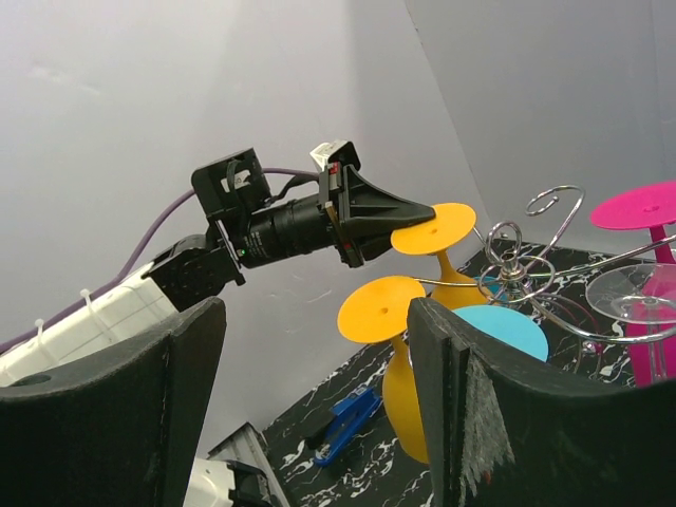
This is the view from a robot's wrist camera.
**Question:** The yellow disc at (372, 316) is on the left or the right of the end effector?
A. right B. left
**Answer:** A

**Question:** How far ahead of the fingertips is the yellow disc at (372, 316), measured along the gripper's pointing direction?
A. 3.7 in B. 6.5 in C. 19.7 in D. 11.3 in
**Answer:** A

